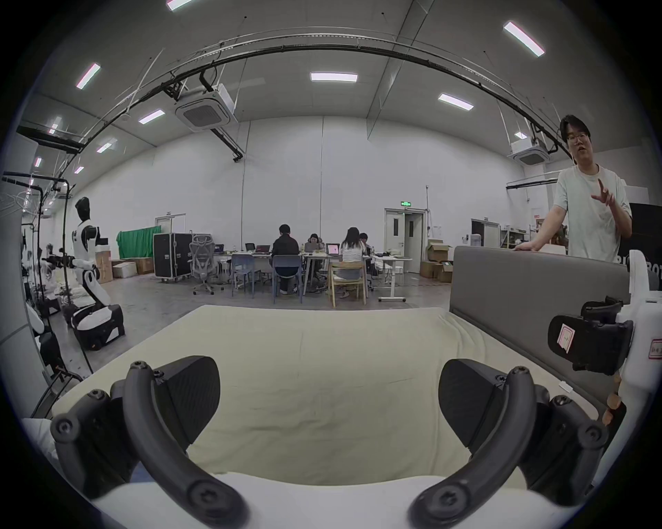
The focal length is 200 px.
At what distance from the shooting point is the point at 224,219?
228.48 inches

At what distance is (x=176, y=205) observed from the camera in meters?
5.57

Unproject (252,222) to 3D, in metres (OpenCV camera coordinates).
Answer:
(-2.535, -1.389, 5.877)

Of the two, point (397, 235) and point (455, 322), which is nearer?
point (455, 322)

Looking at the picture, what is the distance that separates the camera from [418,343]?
2.973 feet

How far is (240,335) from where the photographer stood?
98.0 centimetres

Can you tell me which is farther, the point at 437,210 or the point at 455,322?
the point at 437,210

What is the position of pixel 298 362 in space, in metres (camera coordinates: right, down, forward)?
(-0.139, 0.417, 0.769)

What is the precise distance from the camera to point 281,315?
4.341 feet

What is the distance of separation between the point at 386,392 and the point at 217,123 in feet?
14.58

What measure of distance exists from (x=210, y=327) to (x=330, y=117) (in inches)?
285.21

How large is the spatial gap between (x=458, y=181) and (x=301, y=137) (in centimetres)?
600.8

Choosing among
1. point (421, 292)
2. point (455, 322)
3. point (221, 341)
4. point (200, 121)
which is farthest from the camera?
point (421, 292)

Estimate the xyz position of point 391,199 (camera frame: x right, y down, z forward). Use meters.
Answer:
(1.999, -2.189, 6.038)

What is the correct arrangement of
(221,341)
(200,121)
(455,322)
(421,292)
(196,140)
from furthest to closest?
1. (196,140)
2. (421,292)
3. (200,121)
4. (455,322)
5. (221,341)

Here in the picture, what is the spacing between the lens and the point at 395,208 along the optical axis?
6.08 metres

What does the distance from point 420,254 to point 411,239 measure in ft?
2.08

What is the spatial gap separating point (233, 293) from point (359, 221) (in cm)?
427.1

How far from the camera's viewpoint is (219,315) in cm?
123.0

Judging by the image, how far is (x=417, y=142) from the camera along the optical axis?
5.83 meters

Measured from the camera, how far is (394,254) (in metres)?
3.62

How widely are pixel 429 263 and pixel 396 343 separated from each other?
5419 mm

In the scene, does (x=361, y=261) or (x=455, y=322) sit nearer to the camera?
(x=455, y=322)
